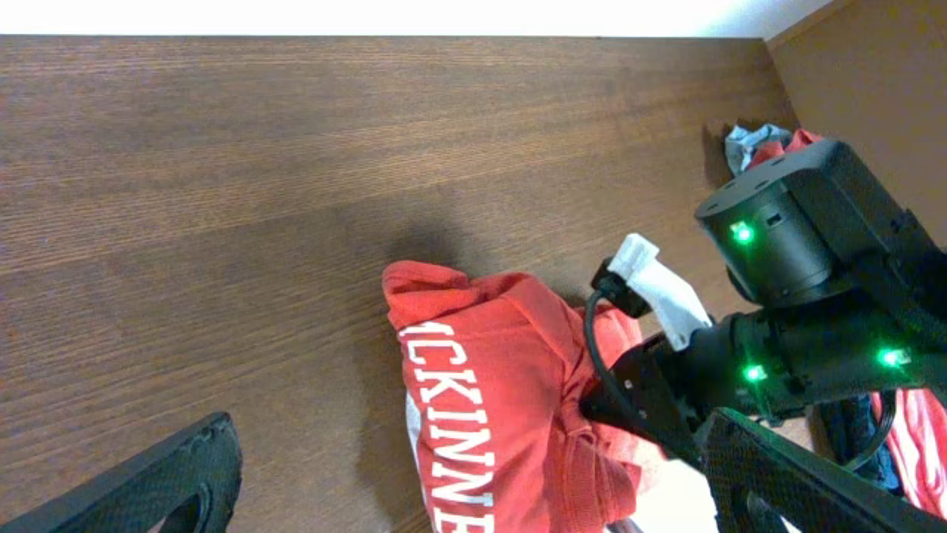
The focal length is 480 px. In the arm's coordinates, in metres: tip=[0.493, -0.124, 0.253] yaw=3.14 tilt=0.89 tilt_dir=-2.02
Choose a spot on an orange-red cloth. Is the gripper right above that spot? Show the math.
Orange-red cloth: pixel (527, 468)
Going straight down, the gripper lands at: (281, 426)
Gap right in the image ≈ 0.171 m
Gap up in the image ≈ -0.028 m
Image right, in the arm's axes = (cos(yaw), sin(yaw)) = (cos(3.14), sin(3.14)) = (-1.000, 0.002)
Image up, in the arm's axes = (-sin(yaw), cos(yaw)) = (-0.002, -1.000)
Move = gap right × image right + gap up × image up = 0.171 × (-1.000, 0.002) + (-0.028) × (-0.002, -1.000) = (-0.171, 0.028) m
New position = tip + move = (0.493, -0.124) + (-0.171, 0.028) = (0.322, -0.096) m
Distance to move = √((-0.171)² + 0.028²) = 0.173 m
Lined up (within 0.02 m)? 0.173 ≥ 0.02, so no
